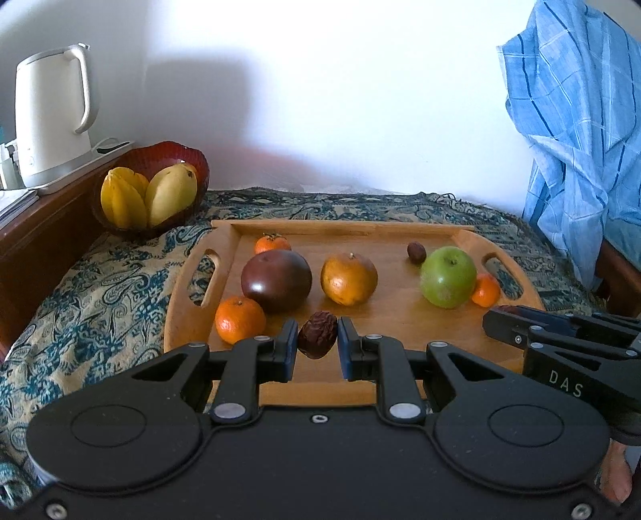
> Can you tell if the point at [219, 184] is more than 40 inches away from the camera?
no
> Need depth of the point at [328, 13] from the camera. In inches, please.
18.5
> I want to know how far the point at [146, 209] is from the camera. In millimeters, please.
404
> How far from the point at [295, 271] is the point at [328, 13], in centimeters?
55.5
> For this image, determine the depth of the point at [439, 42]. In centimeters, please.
49.1
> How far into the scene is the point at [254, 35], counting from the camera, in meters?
0.494
